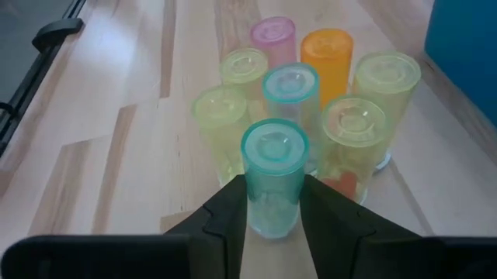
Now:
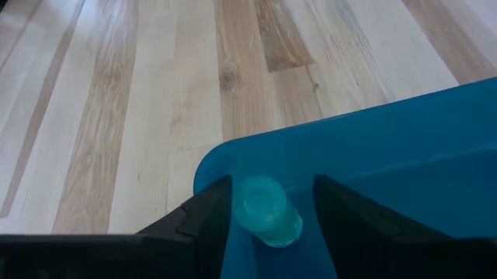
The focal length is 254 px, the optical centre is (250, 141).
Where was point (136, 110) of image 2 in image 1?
[272, 15]
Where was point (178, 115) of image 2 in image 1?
[319, 12]
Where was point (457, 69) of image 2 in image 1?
out of view
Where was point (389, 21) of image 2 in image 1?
out of view
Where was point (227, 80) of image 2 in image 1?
out of view
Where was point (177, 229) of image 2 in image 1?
on the gripper
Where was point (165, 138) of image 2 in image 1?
[314, 26]
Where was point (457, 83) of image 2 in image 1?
out of view
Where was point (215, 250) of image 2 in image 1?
on the gripper
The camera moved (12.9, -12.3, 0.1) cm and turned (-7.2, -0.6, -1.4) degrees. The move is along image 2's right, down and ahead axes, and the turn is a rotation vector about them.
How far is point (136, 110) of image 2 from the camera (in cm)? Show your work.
In image 1: (272, 15)
Lens distortion: small
Corrected for the turn = (272, 15) rotated by (7.2, 0.6, 1.4) degrees = (280, -27)
Shift in x = 280 - 136 = 144 px
Pixels from centre = 280 - 250 = 30 px
Depth = (focal length · move right - pixels from centre · move ahead) / shift = (254 · 12.9 - 30 · 0.1) / 144 = (3276.6 - 3) / 144 = 3273.6 / 144 = 22.7 cm
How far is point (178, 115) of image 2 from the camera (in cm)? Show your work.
In image 1: (319, 12)
Lens distortion: small
Corrected for the turn = (319, 12) rotated by (7.2, 0.6, 1.4) degrees = (331, -30)
Shift in x = 331 - 178 = 153 px
Pixels from centre = 331 - 250 = 81 px
Depth = (focal length · move right - pixels from centre · move ahead) / shift = (254 · 12.9 - 81 · 0.1) / 153 = (3276.6 - 8.1) / 153 = 3268.5 / 153 = 21.4 cm
